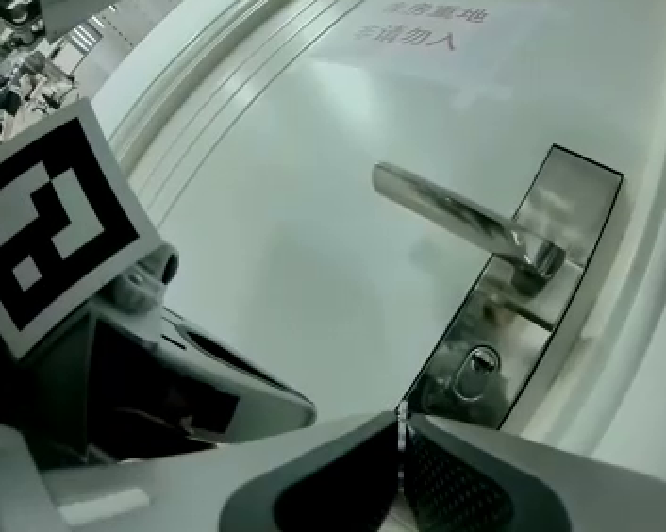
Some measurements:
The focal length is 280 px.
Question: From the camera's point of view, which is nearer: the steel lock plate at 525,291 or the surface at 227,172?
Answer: steel lock plate at 525,291

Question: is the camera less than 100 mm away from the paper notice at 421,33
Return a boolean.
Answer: false

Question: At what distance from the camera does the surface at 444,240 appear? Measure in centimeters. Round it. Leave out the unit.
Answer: 22

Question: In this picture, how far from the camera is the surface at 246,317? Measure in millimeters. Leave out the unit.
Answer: 295

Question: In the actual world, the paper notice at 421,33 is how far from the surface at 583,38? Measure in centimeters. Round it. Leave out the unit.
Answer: 22

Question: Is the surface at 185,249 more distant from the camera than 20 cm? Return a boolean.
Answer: true

